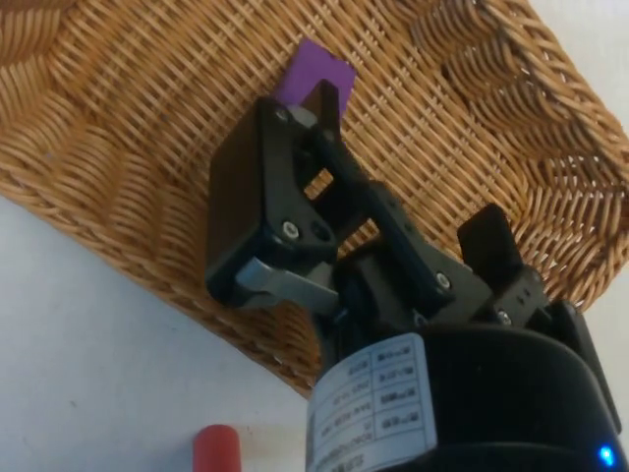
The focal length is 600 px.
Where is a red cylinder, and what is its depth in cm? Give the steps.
Location: (217, 442)
Edge pixels: (194, 448), (239, 448)
Span in pixels = 239 - 194 = 45 px
Actual span: about 2.7 cm
Depth = focal length * actual span / span in pixels = 600 * 2.7 / 45 = 36.0 cm
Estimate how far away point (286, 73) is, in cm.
26.6
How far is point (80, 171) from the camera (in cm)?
24.0
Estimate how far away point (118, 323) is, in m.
0.327
